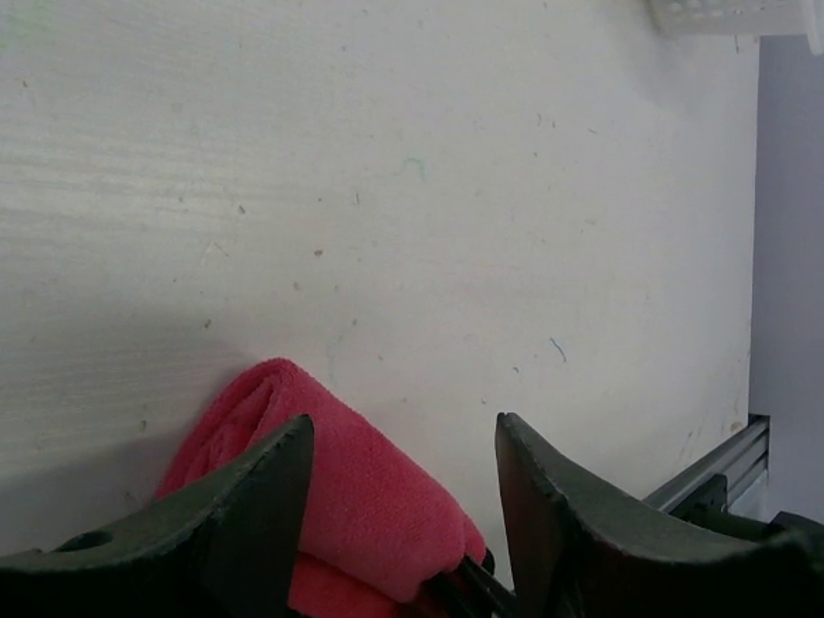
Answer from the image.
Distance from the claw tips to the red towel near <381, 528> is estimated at 6 cm.
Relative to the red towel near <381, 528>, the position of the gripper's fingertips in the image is higher.
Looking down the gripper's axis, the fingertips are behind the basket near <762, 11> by 31 cm.
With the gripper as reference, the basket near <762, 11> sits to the right.
